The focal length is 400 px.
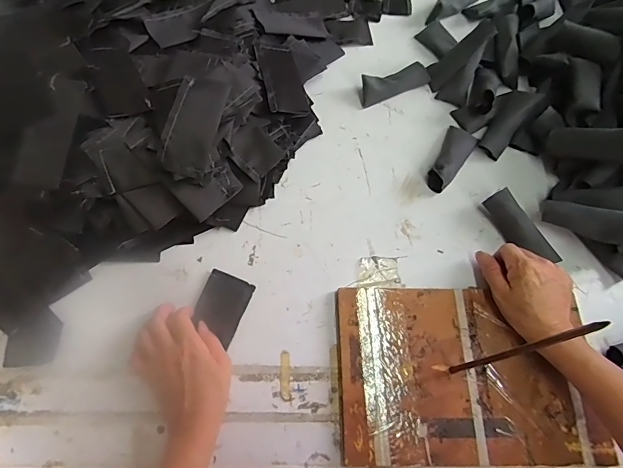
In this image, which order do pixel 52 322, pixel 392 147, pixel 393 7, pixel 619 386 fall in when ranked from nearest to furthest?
pixel 619 386, pixel 52 322, pixel 392 147, pixel 393 7

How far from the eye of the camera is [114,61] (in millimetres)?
463

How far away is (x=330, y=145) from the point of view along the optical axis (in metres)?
0.56

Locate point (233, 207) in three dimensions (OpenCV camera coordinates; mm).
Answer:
(-96, -32, 487)

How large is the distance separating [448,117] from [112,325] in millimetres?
519

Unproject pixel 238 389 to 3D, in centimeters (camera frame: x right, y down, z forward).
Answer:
(-7.8, 16.6, 42.8)

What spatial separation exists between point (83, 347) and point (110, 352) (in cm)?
3.1

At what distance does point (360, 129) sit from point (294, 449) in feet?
1.34

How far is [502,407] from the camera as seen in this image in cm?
42.7

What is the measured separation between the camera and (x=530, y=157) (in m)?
0.56

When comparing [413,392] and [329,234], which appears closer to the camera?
[413,392]

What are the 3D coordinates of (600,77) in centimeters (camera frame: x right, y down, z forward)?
(36.8, -20.0, 52.5)

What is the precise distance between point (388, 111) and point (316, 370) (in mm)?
373

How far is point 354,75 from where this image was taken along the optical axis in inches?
23.74

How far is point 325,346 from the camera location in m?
0.45

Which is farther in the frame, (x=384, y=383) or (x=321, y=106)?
(x=321, y=106)

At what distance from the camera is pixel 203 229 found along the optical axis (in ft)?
1.62

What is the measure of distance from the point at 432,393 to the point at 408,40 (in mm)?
516

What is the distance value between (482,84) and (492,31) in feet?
0.22

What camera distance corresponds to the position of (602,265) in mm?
499

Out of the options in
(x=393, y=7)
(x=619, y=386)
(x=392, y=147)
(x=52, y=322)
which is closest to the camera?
(x=619, y=386)

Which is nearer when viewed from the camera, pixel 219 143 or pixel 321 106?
pixel 219 143

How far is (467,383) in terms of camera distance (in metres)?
0.43
